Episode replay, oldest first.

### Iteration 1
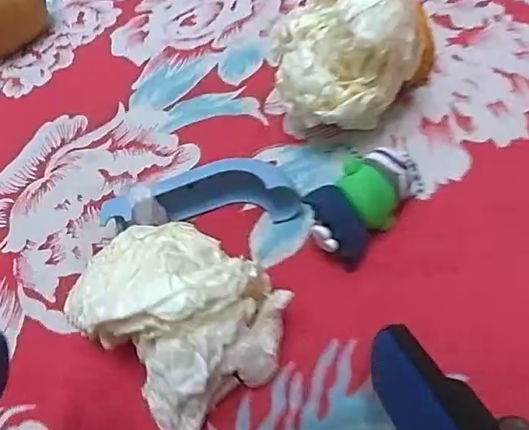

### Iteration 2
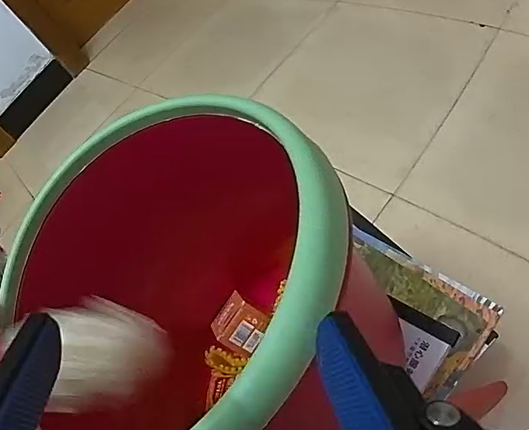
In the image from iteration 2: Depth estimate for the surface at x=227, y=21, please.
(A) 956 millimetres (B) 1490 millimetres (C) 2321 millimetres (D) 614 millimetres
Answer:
B
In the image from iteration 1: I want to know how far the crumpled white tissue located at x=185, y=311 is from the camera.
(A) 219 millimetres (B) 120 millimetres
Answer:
B
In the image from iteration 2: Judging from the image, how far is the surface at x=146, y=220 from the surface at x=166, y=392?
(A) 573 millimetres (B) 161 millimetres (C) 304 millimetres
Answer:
B
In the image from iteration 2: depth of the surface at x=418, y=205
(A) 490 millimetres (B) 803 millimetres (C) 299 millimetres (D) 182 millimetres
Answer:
B
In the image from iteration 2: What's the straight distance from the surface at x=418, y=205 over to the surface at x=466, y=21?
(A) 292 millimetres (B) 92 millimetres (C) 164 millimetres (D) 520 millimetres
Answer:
D
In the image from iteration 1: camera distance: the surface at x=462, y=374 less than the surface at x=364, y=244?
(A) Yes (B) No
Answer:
A
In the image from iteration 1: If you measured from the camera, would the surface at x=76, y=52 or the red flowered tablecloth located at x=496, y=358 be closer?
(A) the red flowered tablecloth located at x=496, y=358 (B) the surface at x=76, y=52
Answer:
A
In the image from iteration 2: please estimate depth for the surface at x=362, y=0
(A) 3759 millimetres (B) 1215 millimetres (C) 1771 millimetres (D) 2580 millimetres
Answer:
B
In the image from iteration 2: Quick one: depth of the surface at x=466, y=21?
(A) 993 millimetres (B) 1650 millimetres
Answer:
A
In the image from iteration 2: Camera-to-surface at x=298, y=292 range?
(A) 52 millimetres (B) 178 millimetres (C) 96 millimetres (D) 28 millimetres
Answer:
B
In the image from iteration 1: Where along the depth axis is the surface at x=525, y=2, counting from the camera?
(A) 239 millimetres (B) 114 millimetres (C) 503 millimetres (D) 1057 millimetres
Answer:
A
